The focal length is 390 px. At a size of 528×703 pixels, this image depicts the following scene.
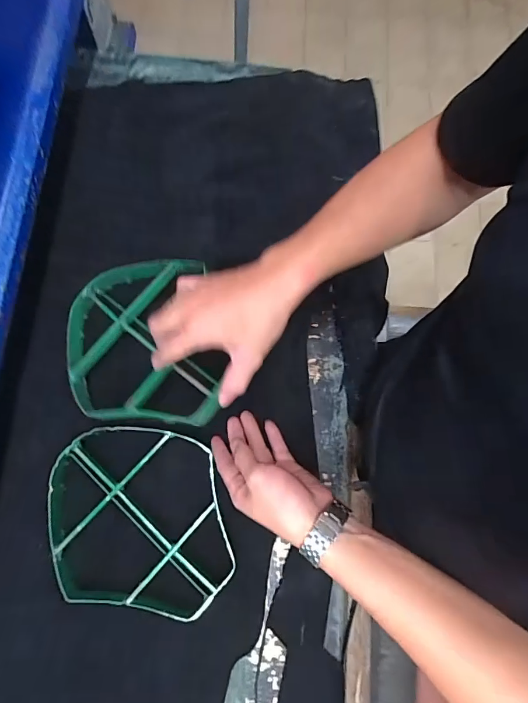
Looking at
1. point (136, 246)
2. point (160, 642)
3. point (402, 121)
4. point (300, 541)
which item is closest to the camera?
point (300, 541)

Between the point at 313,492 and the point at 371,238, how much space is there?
0.253m

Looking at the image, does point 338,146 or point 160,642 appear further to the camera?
point 338,146

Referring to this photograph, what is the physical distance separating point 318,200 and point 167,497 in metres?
0.448

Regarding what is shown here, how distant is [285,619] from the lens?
481 mm

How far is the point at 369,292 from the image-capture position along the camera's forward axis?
1.638 ft

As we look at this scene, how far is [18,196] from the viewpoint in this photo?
16.08 inches

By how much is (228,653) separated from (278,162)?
622mm

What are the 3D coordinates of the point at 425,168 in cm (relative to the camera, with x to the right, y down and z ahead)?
(14.4, -16.7, 35.9)

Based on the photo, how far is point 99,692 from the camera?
407 millimetres

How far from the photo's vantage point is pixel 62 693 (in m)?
0.403

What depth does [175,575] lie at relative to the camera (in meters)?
0.443

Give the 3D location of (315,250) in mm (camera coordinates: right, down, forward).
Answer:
(47, -95, 366)

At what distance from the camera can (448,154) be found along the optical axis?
349 millimetres

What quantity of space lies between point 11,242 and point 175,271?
0.575 feet

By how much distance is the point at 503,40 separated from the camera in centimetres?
197.0

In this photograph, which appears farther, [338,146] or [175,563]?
[338,146]

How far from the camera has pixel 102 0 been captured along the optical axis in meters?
0.588

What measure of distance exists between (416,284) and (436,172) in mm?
1533

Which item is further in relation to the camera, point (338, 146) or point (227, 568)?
point (338, 146)

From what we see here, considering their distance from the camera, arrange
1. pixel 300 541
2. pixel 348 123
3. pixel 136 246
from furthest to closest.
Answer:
pixel 348 123, pixel 136 246, pixel 300 541

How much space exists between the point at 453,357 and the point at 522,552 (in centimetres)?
12.1

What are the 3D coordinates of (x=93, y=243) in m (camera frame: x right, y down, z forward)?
(-0.239, -0.152, 0.528)
